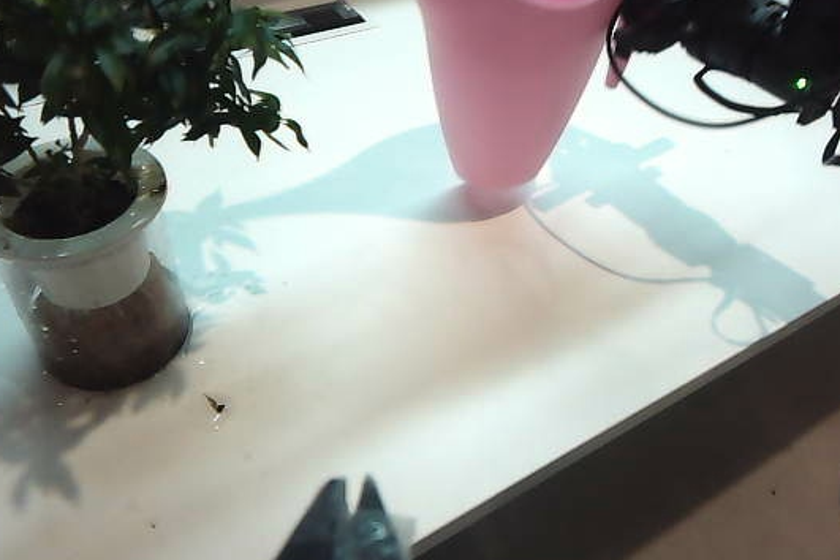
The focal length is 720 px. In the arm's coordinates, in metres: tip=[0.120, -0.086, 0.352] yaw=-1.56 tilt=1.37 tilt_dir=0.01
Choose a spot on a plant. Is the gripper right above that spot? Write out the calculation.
Plant: pixel (76, 155)
Going straight down, the gripper lands: below the image
Gap right in the image ≈ -0.193 m
Gap up in the image ≈ 0.301 m
Image right, in the arm's axes = (cos(yaw), sin(yaw)) = (cos(-1.56), sin(-1.56)) = (0.011, -1.000)
Image up, in the arm's axes = (-sin(yaw), cos(yaw)) = (1.000, 0.011)
Move = gap right × image right + gap up × image up = -0.193 × (0.011, -1.000) + 0.301 × (1.000, 0.011) = (0.299, 0.196) m
New position = tip + move = (0.120, -0.086) + (0.299, 0.196) = (0.419, 0.110) m
Length of the move = √(0.299² + 0.196²) = 0.358 m
Lined up (within 0.02 m)? 0.358 ≥ 0.02, so no
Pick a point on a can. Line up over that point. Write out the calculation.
Can: pixel (519, 45)
Going straight down, the gripper lands: below the image
Gap right in the image ≈ 0.076 m
Gap up in the image ≈ 0.406 m
Image right, in the arm's axes = (cos(yaw), sin(yaw)) = (cos(-1.56), sin(-1.56)) = (0.011, -1.000)
Image up, in the arm's axes = (-sin(yaw), cos(yaw)) = (1.000, 0.011)
Move = gap right × image right + gap up × image up = 0.076 × (0.011, -1.000) + 0.406 × (1.000, 0.011) = (0.407, -0.072) m
New position = tip + move = (0.120, -0.086) + (0.407, -0.072) = (0.527, -0.158) m
Length of the move = √(0.407² + (-0.072)²) = 0.413 m
Lined up before moving (within 0.02 m)? 0.413 ≥ 0.02, so no
